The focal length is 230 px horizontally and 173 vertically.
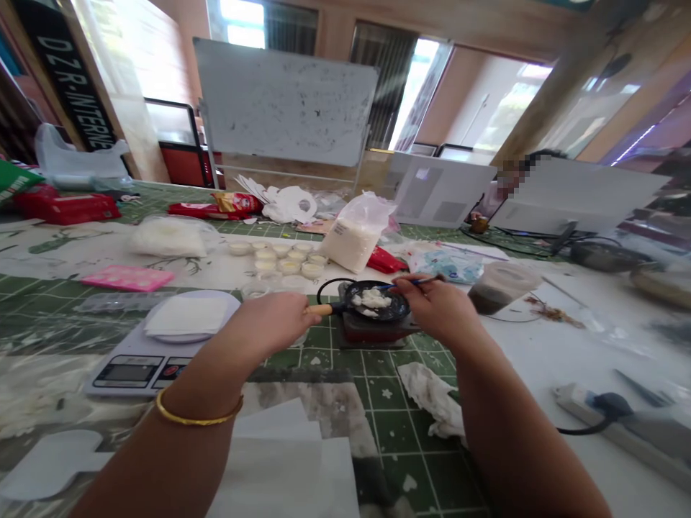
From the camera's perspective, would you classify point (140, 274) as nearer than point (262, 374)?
No

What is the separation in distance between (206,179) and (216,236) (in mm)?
2816

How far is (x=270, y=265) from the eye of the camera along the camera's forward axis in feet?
1.68

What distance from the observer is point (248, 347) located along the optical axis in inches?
6.47

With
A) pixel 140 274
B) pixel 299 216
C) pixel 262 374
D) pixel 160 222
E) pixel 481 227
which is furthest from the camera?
pixel 481 227

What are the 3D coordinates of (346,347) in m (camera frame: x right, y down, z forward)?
(0.000, 0.192, 0.368)

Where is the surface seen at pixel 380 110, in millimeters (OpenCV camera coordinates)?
(318, -1785, 2086)

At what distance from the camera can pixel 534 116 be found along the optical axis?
6.340 feet

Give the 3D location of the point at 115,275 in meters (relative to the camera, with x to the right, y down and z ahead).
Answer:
(-0.448, 0.044, 0.414)

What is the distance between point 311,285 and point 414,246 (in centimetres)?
38.3

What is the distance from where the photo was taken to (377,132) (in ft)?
7.27

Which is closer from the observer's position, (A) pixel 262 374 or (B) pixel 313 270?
(A) pixel 262 374

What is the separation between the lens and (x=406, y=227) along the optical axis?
94.7cm

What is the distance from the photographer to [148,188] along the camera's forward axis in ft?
3.02

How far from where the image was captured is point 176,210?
70.4 cm

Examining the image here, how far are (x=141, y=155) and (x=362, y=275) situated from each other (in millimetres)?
2912

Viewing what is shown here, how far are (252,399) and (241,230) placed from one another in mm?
597

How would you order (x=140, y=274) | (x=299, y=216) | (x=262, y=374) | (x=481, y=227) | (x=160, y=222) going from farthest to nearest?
(x=481, y=227) → (x=299, y=216) → (x=160, y=222) → (x=140, y=274) → (x=262, y=374)

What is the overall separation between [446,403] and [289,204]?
0.86 metres

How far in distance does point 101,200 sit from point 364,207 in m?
0.75

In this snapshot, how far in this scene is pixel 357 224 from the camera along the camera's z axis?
51.3 cm

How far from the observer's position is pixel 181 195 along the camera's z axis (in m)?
0.91
